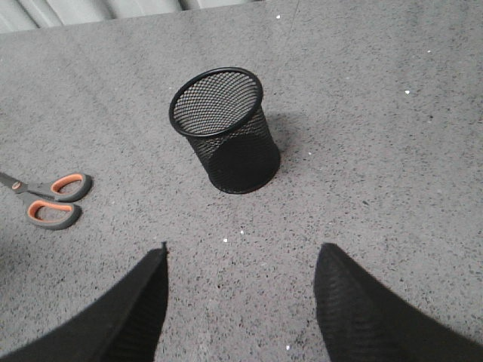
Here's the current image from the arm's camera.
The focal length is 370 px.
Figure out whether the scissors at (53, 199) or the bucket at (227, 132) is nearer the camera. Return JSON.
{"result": "bucket"}
